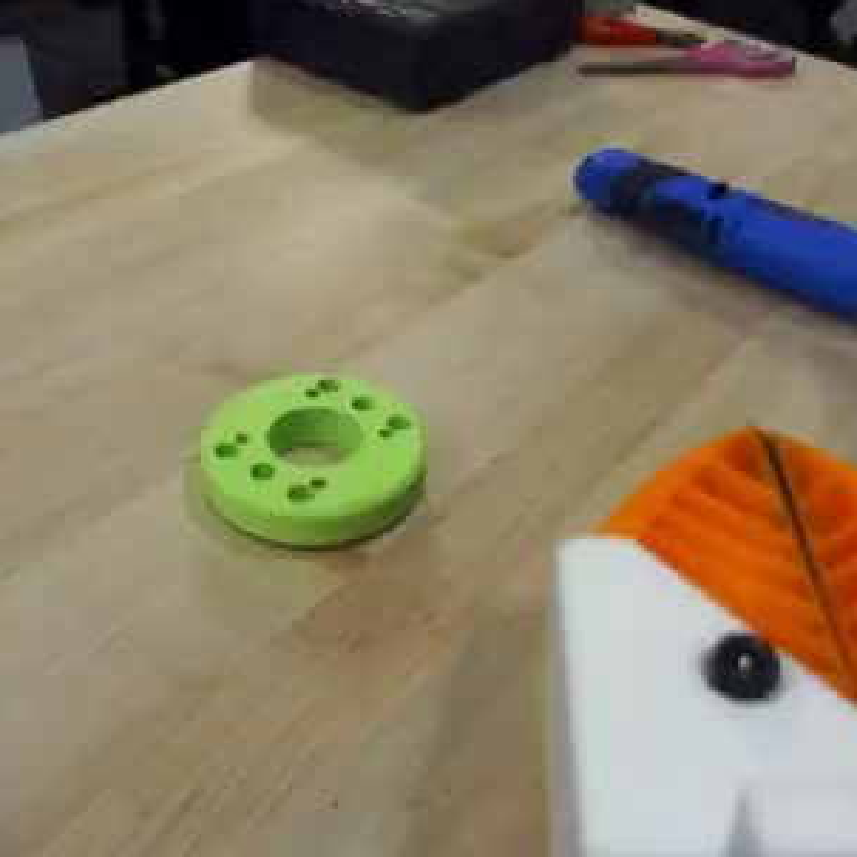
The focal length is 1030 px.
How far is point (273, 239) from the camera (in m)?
0.572
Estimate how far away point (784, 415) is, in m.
0.495
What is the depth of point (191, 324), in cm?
49.9
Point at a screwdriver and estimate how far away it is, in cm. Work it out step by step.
Pixel: (761, 239)
Edges: (741, 274), (768, 199)
Span in the image = sqrt((768 - 741)^2 + (274 - 199)^2) = 80 px
True span ≈ 4.4 cm
Depth = focal length * true span / span in the image = 1030 * 4.4 / 80 = 56.6 cm
